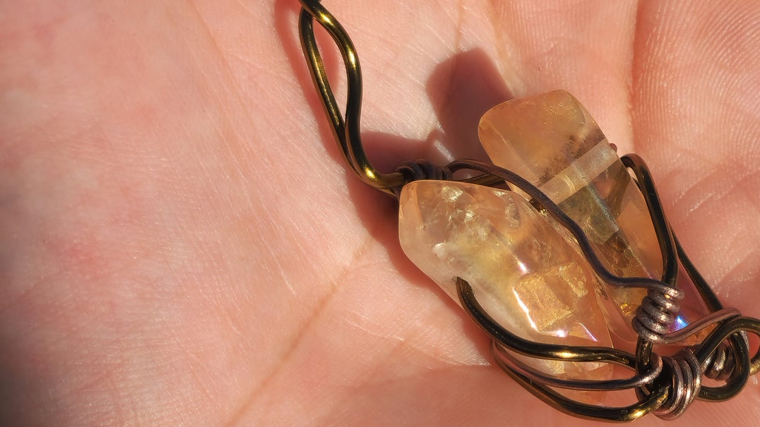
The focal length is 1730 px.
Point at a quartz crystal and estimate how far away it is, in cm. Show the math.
Location: (583, 185)
Endpoints: (512, 101), (697, 319)
Apparent span = √((697 − 512)² + (319 − 101)²) = 286 px
Actual span ≈ 2.8 cm
Depth = focal length × actual span ÷ apparent span = 1730 × 2.8 ÷ 286 = 16.9 cm
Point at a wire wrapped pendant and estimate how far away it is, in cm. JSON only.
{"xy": [539, 217], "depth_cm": 16.8}
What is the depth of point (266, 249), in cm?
15.9
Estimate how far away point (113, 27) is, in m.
0.16
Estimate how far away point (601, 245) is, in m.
0.17
